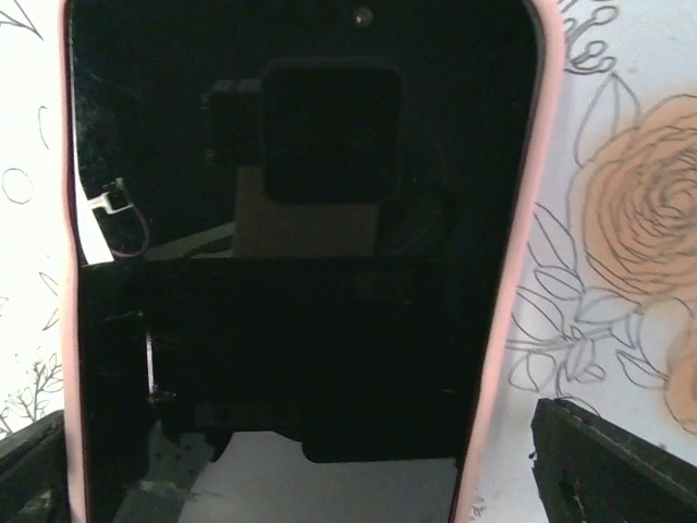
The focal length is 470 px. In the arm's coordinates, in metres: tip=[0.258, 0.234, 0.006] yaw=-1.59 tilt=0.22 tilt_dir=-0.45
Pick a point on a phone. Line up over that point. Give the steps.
Phone: pixel (298, 271)
Going straight down, the gripper lands at: (314, 431)
Error right in the picture ~ -0.003 m
Error up in the picture ~ 0.034 m
Picture right, in the arm's axes = (cos(yaw), sin(yaw)) = (cos(-1.59), sin(-1.59)) = (-0.019, -1.000)
Picture up, in the arm's axes = (-sin(yaw), cos(yaw)) = (1.000, -0.019)
Move = error right * picture right + error up * picture up = -0.003 * (-0.019, -1.000) + 0.034 * (1.000, -0.019) = (0.034, 0.002) m
Goal = tip + move = (0.258, 0.234) + (0.034, 0.002) = (0.292, 0.236) m
Distance to move = sqrt(0.034**2 + 0.002**2) = 0.034 m
Already lined up (within 0.02 m)? 0.034 >= 0.02, so no
